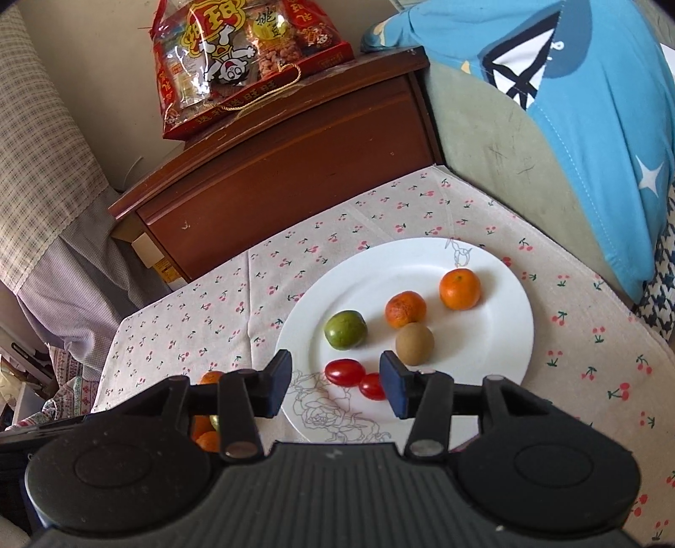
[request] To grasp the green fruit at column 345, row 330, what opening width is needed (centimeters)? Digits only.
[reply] 3.2
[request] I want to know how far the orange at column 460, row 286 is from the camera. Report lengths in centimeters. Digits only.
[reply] 21.4
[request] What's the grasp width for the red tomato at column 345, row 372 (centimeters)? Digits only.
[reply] 2.1
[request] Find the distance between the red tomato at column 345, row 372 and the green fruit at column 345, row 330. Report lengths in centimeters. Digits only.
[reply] 3.2
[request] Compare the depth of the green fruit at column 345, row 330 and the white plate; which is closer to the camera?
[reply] white plate
